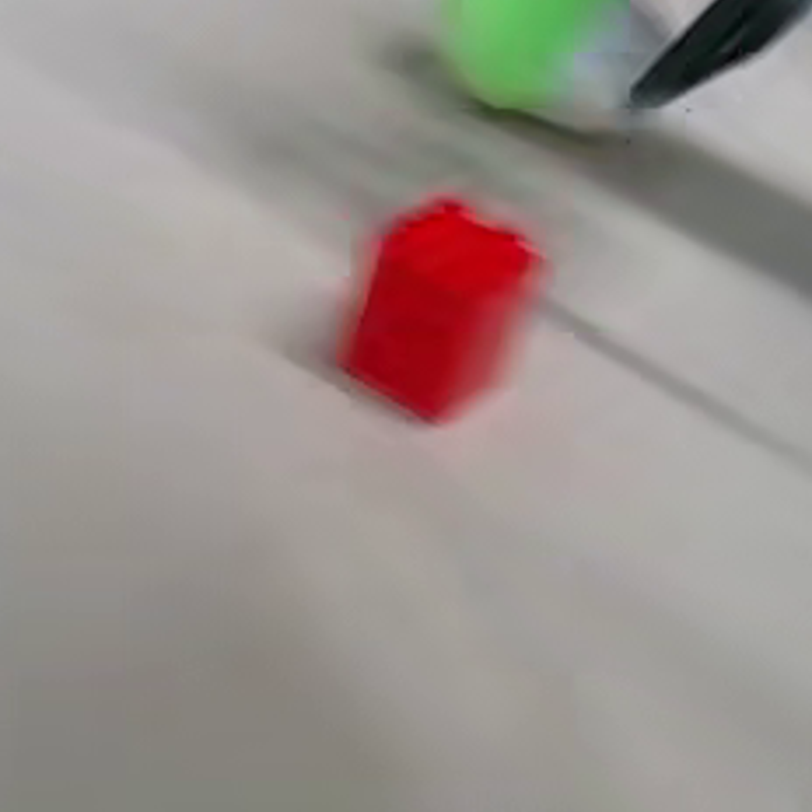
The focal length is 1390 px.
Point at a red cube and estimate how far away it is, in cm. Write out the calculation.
Location: (456, 274)
Edges: (396, 403), (479, 217)
Size in the image = sqrt((479 - 396)^2 + (403 - 217)^2) = 204 px
True size ≈ 4.6 cm
Distance = focal length * true size / size in the image = 1390 * 4.6 / 204 = 31.3 cm
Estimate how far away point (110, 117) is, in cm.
39.7
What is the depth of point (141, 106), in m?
0.41
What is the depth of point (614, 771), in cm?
25.3
